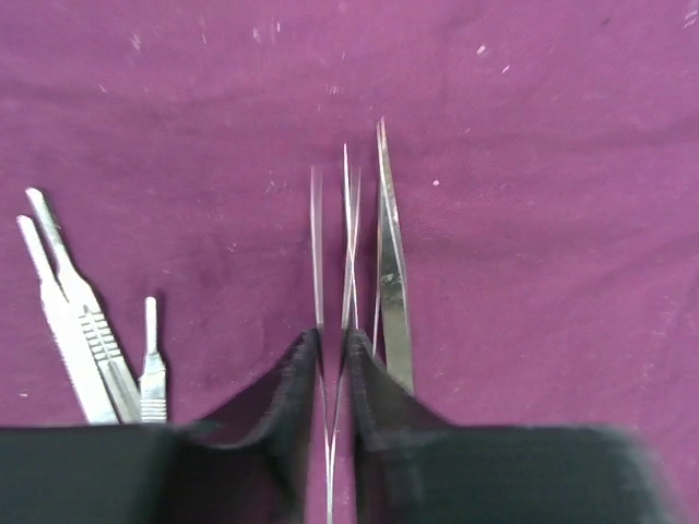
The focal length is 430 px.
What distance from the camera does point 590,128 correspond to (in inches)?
6.31

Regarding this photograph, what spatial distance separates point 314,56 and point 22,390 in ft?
0.535

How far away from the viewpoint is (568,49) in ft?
0.496

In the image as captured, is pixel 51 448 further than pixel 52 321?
No

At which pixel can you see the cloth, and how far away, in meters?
(524, 164), 0.161 meters

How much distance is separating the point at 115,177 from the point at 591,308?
0.194m

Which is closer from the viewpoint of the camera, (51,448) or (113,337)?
(51,448)

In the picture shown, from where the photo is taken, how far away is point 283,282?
0.161 m

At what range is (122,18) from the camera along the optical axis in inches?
5.13

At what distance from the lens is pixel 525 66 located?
0.151 m

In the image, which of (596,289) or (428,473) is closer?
(428,473)

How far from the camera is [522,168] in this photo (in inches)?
6.34

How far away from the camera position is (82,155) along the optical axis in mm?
140

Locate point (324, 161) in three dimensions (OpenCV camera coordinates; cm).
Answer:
(-1.1, -3.7, 15.1)

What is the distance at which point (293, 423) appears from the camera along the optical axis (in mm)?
80

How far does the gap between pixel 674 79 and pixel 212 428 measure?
19.5 centimetres

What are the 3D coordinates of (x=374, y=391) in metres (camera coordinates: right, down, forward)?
(0.004, 0.027, 0.091)

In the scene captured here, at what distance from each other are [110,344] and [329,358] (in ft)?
0.272
